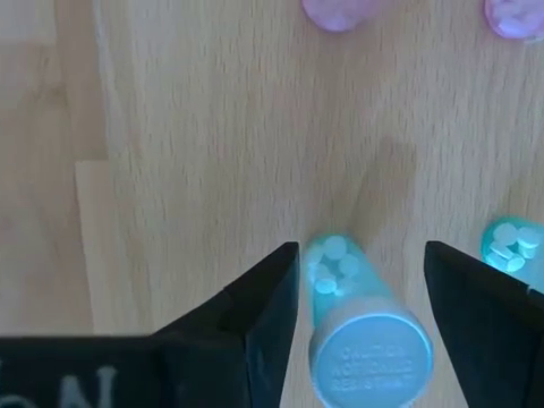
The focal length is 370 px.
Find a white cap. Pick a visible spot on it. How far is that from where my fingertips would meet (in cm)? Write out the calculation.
Where the fingertips would meet: at (360, 262), depth ≈ 10.9 cm
White cap: at (372, 350), depth ≈ 7.3 cm
Forward = object depth − fingertip depth = 7.3 − 10.9 = -3.6 cm
Right of the fingertips ≈ -0.1 cm
Down from the fingertips ≈ 1.2 cm
Total distance = √(forward² + right² + down²) = √((-3.6)² + (-0.1)² + 1.2²) = 3.8 cm
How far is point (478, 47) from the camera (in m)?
0.12
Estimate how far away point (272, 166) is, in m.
0.12
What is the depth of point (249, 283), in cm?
7.7
